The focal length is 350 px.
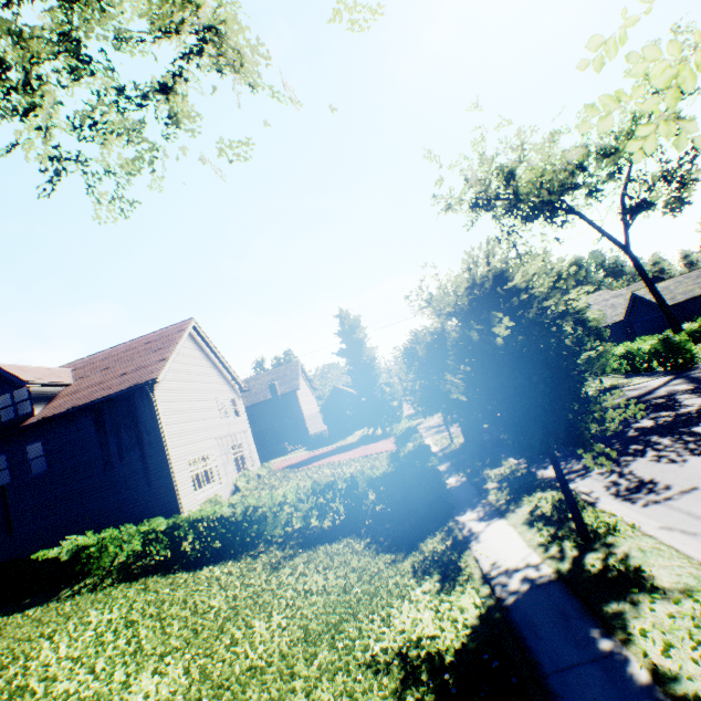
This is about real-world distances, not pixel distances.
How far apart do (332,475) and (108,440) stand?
11676 mm

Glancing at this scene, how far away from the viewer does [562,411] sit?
595cm

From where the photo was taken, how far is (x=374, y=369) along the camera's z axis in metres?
37.8

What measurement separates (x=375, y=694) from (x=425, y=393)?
35.3 ft

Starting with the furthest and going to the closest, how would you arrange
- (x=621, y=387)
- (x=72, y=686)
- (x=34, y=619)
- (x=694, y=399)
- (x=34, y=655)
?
(x=621, y=387), (x=694, y=399), (x=34, y=619), (x=34, y=655), (x=72, y=686)

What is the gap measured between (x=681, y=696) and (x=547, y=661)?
1.39 m

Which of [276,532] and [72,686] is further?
[276,532]

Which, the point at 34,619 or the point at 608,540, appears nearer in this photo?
the point at 608,540

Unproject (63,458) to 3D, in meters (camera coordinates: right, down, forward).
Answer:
(-14.04, 5.29, 17.32)

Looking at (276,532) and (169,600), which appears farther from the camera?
(276,532)

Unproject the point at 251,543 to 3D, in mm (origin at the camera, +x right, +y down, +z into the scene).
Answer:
(-3387, 6614, 12124)

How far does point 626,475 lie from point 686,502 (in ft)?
7.13

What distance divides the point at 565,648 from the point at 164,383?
60.9ft

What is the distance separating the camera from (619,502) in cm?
834

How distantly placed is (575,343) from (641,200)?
25674 mm

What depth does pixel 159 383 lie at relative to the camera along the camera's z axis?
58.8ft

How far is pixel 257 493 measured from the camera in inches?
755

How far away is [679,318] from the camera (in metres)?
31.2

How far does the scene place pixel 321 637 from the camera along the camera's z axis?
6.55 metres

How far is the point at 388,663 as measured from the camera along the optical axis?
5.51m

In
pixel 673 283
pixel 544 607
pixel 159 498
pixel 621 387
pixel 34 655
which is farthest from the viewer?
pixel 673 283

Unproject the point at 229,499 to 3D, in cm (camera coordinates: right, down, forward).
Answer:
(-665, 818, 1944)

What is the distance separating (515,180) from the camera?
88.4 feet
